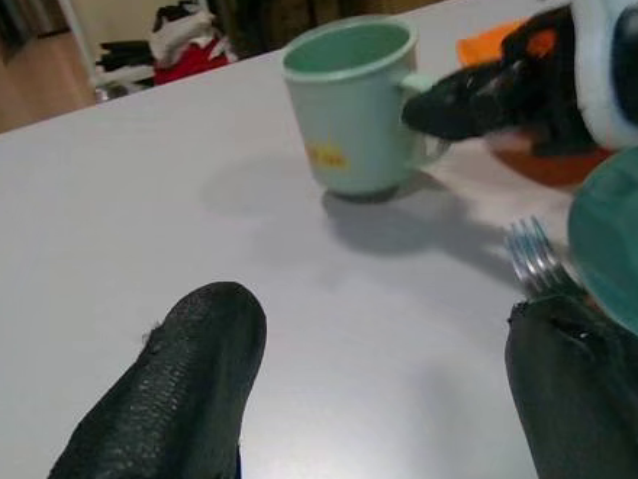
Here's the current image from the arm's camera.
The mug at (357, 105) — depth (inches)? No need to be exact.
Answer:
13 in
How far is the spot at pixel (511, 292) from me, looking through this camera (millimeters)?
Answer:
289 mm
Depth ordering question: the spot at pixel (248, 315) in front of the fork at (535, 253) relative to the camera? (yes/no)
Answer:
yes
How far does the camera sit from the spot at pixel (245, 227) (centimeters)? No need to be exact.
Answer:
38 cm
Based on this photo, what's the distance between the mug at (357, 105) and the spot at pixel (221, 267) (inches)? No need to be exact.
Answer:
5 in
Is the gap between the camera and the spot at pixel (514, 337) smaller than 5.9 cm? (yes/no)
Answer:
no
